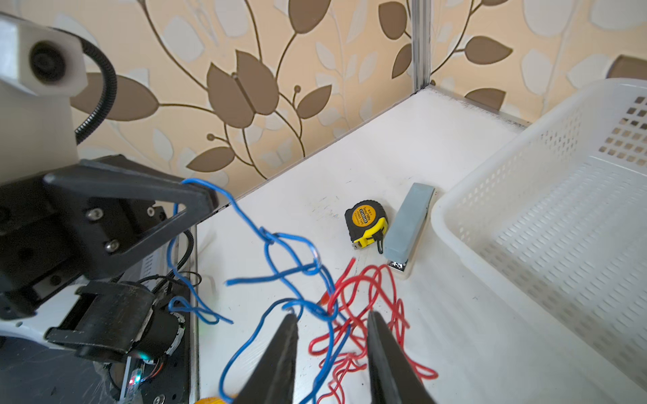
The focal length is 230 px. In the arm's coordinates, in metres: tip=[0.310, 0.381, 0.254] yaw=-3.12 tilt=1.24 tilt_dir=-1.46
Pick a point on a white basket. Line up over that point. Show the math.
White basket: pixel (542, 221)
Going straight down, the gripper lands at: (383, 389)
Error right in the picture ≈ 0.256 m
Error up in the picture ≈ 0.167 m
Picture right, in the arm's axes = (cos(yaw), sin(yaw)) = (cos(-3.12), sin(-3.12)) = (-1.000, -0.022)
Picture up, in the arm's axes = (-sin(yaw), cos(yaw)) = (0.022, -1.000)
Move = error right × picture right + error up × picture up = 0.256 × (-1.000, -0.022) + 0.167 × (0.022, -1.000) = (-0.252, -0.173) m
New position = tip + move = (0.310, 0.381) + (-0.252, -0.173) = (0.058, 0.208) m
Length of the move = √((-0.252)² + (-0.173)²) = 0.306 m
Lined up before the move (within 0.02 m)? 0.306 ≥ 0.02, so no
